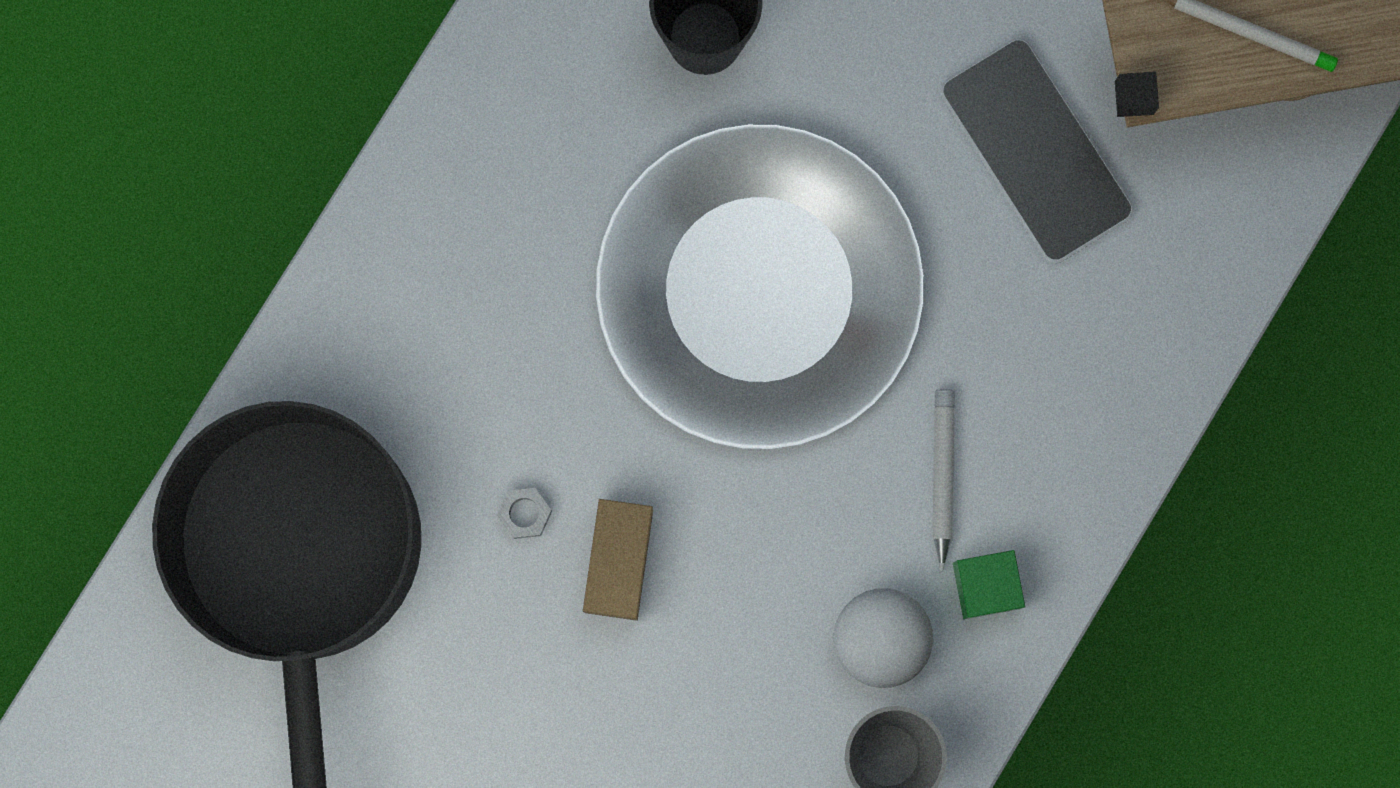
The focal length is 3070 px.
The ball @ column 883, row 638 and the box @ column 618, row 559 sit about 0.18 m from each other.
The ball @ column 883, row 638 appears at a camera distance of 2.02 m.
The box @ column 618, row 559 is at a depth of 2.04 m.
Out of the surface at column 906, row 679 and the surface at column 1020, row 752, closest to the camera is the surface at column 906, row 679.
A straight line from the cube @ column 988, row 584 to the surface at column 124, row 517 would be 1.02 m long.
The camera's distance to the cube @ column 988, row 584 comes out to 2.05 m.
